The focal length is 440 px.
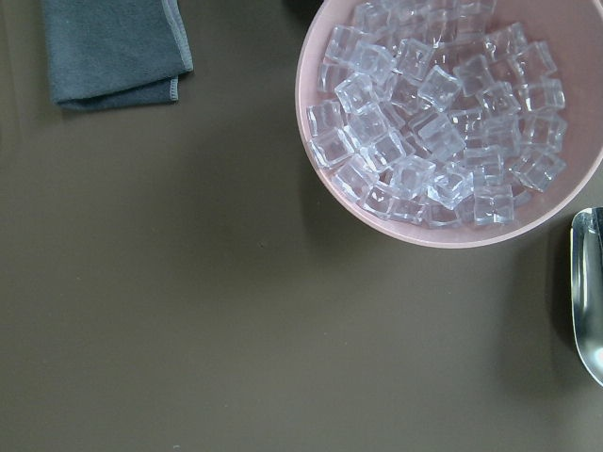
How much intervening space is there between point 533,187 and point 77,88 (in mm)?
380

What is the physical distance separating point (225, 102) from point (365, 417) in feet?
1.011

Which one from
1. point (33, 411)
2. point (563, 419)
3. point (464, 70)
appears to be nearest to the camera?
point (464, 70)

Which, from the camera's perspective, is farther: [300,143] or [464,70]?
[300,143]

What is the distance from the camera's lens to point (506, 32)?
1.042ft

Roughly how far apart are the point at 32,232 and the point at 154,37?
0.216 m

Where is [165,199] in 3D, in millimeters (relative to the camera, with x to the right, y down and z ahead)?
(-126, -23, 399)

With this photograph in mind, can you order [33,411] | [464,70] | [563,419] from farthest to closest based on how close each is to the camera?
[33,411] → [563,419] → [464,70]

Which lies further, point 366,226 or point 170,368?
point 170,368

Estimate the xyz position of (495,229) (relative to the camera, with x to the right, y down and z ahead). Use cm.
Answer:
(12.7, 0.3, 28.8)

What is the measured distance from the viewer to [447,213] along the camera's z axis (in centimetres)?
31.2

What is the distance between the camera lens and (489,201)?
300 millimetres

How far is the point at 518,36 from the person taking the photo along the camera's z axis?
317 mm

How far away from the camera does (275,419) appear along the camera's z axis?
397 mm

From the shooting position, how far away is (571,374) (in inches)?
14.50

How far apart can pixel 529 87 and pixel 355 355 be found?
25.6cm

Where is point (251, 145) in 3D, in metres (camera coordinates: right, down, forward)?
(-0.046, -0.071, 0.389)

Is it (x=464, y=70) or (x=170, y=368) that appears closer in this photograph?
(x=464, y=70)

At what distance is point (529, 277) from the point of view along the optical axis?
1.210 feet

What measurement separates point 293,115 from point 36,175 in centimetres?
25.1

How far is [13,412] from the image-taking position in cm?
42.5

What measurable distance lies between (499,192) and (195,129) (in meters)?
0.258

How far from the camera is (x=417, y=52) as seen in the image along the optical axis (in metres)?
0.326
